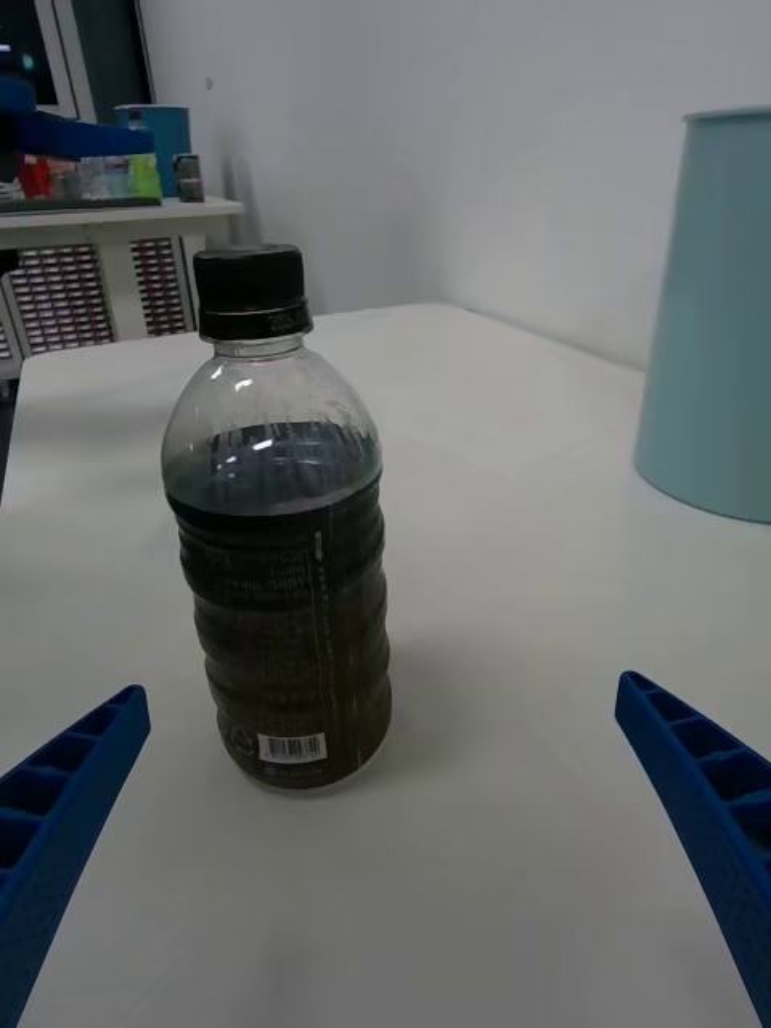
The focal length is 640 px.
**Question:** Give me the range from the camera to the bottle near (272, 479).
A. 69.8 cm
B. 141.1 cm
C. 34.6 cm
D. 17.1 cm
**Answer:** D

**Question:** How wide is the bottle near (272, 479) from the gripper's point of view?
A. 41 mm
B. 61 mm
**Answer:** B

